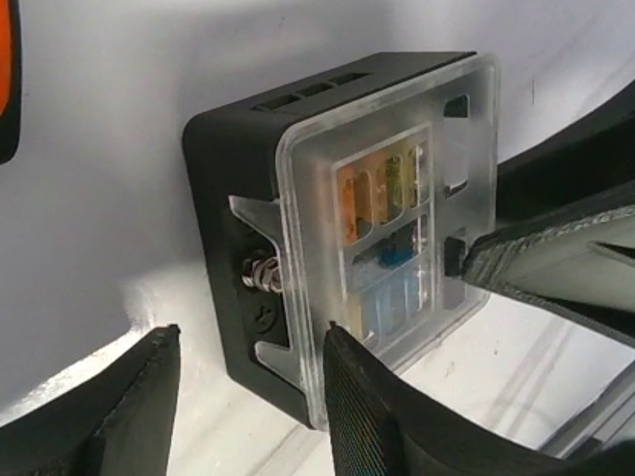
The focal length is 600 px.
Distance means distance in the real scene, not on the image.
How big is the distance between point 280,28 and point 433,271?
84mm

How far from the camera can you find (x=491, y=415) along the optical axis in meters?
0.350

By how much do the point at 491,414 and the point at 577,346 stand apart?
120mm

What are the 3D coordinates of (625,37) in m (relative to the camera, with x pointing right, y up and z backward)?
(0.168, 0.110, -0.353)

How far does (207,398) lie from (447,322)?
0.080 metres

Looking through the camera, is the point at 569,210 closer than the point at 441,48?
Yes

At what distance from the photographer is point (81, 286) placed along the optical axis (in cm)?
13.7

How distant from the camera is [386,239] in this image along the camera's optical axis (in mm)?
167

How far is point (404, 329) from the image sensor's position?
0.181 meters

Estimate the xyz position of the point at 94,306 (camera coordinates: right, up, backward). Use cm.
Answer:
(-5.5, -1.7, -14.1)

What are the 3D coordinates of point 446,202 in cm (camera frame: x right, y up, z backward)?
(3.8, 1.0, -18.3)

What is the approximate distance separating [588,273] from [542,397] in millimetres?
249

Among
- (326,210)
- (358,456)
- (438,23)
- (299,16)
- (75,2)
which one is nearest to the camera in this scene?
(358,456)

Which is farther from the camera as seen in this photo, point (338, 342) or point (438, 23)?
point (438, 23)

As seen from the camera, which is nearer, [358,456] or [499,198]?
[358,456]

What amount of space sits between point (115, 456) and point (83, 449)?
14mm

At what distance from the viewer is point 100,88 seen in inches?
5.11

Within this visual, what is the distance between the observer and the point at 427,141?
17.0cm

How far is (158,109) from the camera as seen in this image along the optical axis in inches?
5.60

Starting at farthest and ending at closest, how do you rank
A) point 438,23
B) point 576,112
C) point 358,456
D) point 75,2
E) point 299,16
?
1. point 576,112
2. point 438,23
3. point 299,16
4. point 75,2
5. point 358,456

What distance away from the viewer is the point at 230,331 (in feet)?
0.546

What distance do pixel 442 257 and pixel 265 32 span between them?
85 mm

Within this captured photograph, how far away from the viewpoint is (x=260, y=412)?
197mm
